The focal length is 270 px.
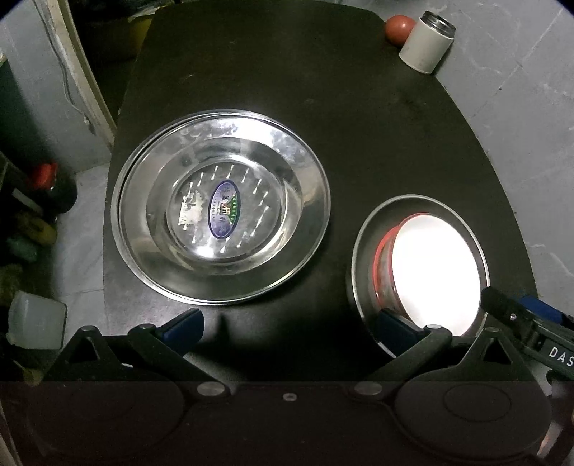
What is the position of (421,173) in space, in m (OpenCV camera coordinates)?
(0.149, -0.084, 0.271)

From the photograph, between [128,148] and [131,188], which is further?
[128,148]

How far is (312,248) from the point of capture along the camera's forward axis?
19.0cm

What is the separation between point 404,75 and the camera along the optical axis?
0.337 m

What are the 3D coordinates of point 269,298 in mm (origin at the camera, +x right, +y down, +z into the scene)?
(-16, 40, 205)

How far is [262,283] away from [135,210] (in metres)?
0.114

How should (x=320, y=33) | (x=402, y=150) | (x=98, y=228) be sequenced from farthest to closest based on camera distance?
1. (x=98, y=228)
2. (x=320, y=33)
3. (x=402, y=150)

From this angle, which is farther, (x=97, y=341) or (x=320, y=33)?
(x=320, y=33)

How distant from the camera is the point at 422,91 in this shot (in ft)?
1.086

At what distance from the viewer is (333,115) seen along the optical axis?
27.6cm

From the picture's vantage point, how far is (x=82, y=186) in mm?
975

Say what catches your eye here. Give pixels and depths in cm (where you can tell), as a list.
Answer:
- white canister (426,41): 29.5 cm
- white container (36,318)
- steel bowl (369,251): 16.7 cm
- black table (287,89): 27.9 cm

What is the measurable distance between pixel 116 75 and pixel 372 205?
72.44 inches

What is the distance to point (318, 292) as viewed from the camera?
0.696 ft

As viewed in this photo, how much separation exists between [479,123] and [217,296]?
0.440 metres

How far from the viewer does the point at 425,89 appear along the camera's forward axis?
0.336 m

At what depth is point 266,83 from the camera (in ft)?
0.913

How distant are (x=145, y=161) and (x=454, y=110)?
43.9 cm
